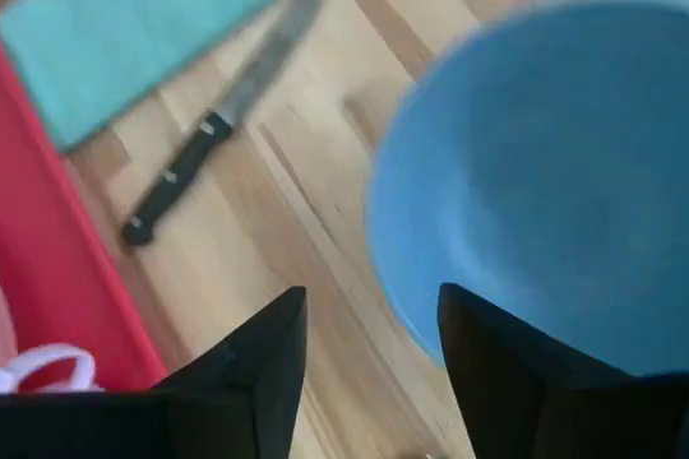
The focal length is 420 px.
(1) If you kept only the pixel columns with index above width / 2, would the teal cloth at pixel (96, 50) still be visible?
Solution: no
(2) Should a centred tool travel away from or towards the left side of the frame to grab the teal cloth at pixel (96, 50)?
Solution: towards
